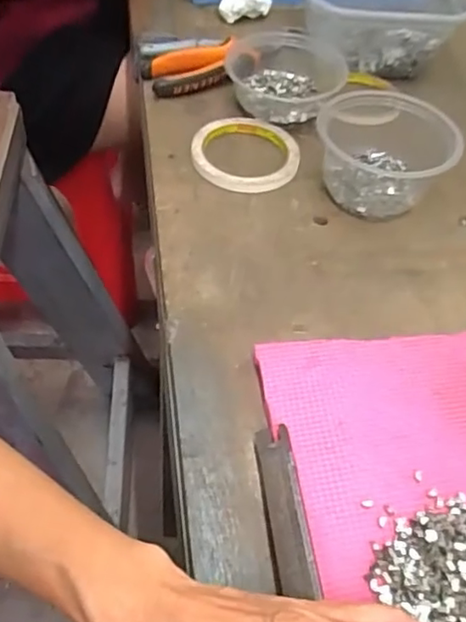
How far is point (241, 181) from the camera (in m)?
0.54
